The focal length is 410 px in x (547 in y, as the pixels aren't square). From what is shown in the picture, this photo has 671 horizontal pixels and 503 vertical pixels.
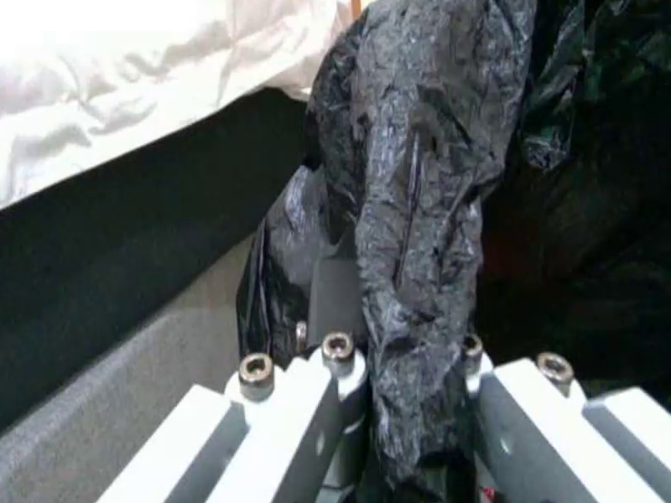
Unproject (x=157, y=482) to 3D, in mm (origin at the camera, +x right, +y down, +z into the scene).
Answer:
(-30, 29, 68)

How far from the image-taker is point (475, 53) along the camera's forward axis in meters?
0.112

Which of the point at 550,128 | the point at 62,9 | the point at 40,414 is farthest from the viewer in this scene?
the point at 40,414

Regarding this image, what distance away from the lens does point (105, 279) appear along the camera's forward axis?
13.28 inches

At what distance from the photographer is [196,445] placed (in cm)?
7.5

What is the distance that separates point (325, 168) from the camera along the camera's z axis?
0.460ft

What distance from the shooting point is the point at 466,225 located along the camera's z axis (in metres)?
0.102

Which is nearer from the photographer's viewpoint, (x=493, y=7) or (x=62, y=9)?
(x=493, y=7)

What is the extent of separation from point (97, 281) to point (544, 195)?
32.6cm

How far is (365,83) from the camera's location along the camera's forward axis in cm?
11.7

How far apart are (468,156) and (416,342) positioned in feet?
0.131

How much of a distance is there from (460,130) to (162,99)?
293 millimetres

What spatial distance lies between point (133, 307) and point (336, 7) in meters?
0.378

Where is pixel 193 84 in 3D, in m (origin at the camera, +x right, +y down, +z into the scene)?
(-0.123, -0.109, 0.354)

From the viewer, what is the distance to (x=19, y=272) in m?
0.278

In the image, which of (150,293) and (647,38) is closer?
(647,38)

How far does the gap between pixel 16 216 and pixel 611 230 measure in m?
0.352

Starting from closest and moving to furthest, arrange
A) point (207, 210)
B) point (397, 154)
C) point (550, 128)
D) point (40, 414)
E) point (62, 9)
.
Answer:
1. point (397, 154)
2. point (550, 128)
3. point (62, 9)
4. point (40, 414)
5. point (207, 210)

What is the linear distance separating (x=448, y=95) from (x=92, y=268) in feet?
1.041

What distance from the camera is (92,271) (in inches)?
12.89

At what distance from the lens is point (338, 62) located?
0.437 feet

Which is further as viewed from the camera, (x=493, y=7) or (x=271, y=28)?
(x=271, y=28)

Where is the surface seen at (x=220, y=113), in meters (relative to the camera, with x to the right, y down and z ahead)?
(-0.122, -0.110, 0.433)
